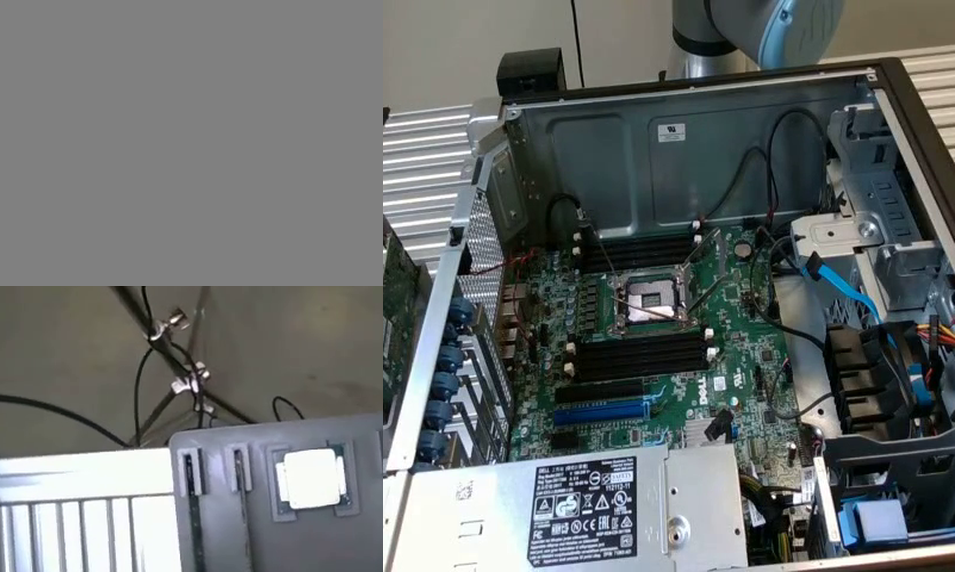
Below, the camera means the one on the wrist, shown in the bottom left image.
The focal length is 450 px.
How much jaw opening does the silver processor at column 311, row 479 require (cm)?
4.2

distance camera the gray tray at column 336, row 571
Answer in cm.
34.5

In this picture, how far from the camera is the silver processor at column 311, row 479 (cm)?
33.2

